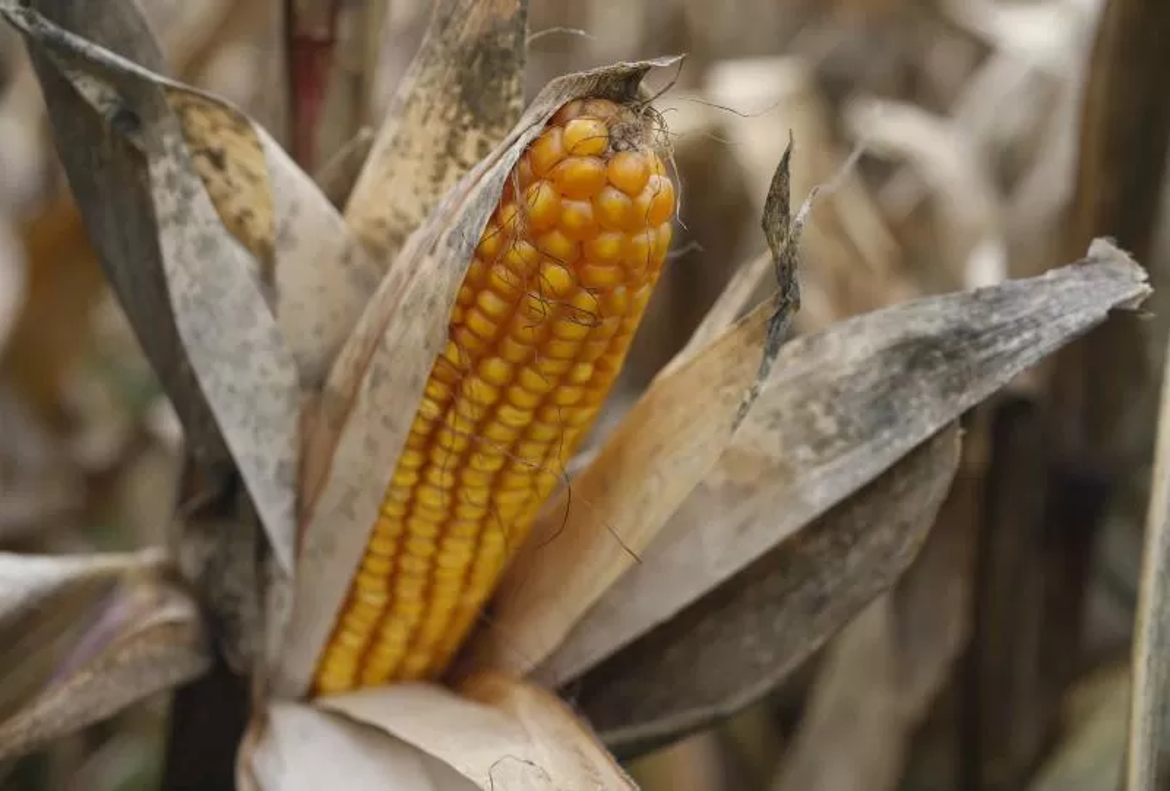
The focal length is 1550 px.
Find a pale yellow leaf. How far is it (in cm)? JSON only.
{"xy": [783, 458], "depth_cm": 44.2}
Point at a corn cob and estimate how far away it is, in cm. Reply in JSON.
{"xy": [508, 389], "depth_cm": 38.5}
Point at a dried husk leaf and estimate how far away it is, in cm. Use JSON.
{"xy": [397, 376], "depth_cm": 39.8}
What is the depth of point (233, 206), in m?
0.438
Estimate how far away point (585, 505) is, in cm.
43.6
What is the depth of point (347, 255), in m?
0.439
